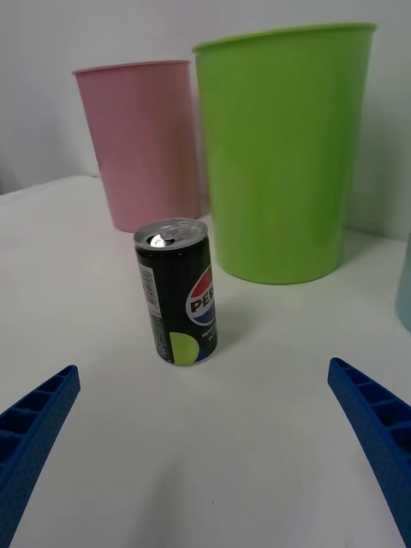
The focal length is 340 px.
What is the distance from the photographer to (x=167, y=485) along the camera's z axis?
0.186 metres

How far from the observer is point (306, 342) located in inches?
10.83

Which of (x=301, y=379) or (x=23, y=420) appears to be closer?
(x=23, y=420)

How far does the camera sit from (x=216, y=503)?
17.5cm

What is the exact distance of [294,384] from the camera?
23.9cm

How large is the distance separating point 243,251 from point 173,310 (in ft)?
0.466

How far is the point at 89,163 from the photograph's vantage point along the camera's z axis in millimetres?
857

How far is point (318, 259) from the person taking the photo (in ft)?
1.133

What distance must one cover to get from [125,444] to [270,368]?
4.52 inches

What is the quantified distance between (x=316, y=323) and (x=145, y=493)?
0.190m

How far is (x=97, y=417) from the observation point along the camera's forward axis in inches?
9.07

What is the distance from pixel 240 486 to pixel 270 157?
24.8 centimetres

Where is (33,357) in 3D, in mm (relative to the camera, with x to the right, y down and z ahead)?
(-146, 70, 291)

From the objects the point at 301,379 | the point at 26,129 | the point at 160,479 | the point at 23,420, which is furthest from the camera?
the point at 26,129

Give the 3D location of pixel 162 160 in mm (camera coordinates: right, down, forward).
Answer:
(-56, -163, 473)

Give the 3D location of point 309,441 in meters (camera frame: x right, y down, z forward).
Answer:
(0.065, 0.099, 0.200)

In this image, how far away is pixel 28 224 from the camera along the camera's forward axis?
61.3 centimetres

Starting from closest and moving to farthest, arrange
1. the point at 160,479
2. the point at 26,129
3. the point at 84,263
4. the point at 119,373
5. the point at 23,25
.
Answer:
the point at 160,479, the point at 119,373, the point at 84,263, the point at 23,25, the point at 26,129

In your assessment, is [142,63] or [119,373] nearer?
[119,373]

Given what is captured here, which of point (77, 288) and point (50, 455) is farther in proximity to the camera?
point (77, 288)

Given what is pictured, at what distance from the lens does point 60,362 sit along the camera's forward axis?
0.925 ft

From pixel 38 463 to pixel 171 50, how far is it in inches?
23.47

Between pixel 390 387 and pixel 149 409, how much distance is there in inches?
6.56
